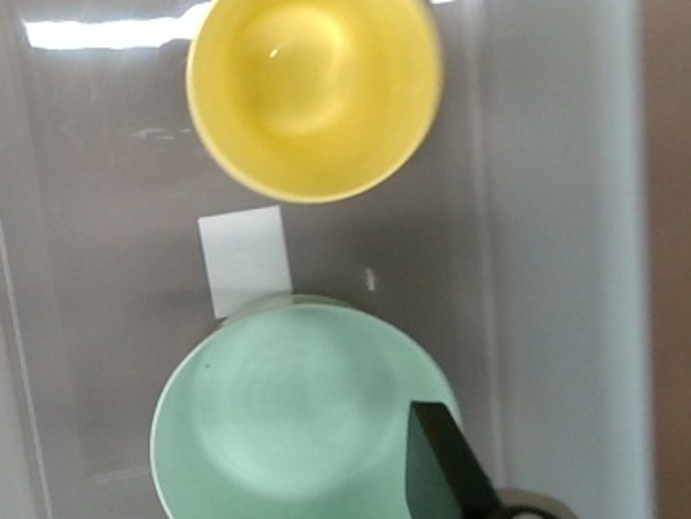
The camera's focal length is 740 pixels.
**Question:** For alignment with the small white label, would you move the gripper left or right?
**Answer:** Right.

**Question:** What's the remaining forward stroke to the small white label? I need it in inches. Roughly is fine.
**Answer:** About 6 in.

